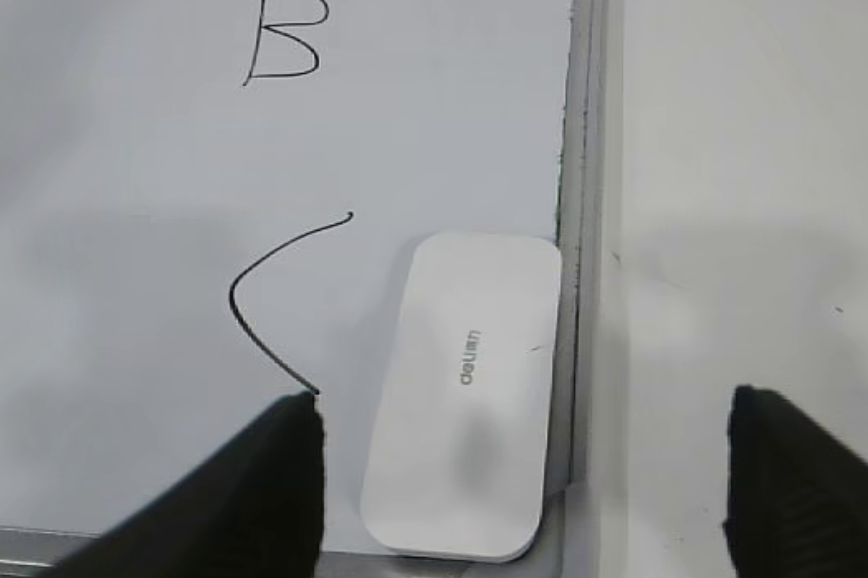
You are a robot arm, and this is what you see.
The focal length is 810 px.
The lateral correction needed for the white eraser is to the left.
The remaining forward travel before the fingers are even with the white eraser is 14.2 cm.
